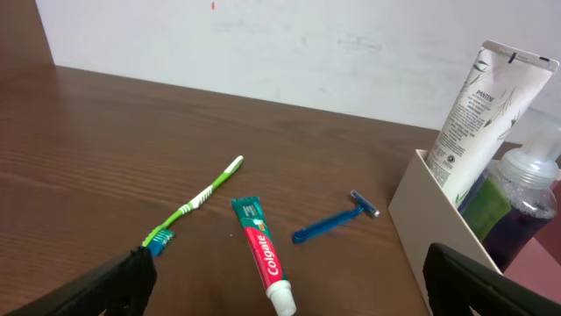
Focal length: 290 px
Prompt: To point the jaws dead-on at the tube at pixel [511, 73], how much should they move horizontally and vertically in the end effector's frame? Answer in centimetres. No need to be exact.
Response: 19 centimetres right, 3 centimetres up.

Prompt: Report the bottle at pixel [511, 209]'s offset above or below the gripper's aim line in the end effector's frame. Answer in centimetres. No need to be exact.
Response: 8 centimetres down.

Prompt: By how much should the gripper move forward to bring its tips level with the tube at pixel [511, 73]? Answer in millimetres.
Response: 172 millimetres.

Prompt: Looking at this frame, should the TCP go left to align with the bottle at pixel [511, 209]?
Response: Nope.

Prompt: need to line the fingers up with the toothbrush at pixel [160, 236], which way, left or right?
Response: Left.

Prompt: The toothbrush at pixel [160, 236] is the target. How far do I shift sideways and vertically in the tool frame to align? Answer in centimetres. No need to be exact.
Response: 12 centimetres left, 12 centimetres down.

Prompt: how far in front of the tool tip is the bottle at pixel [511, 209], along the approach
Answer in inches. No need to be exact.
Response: 5 inches.

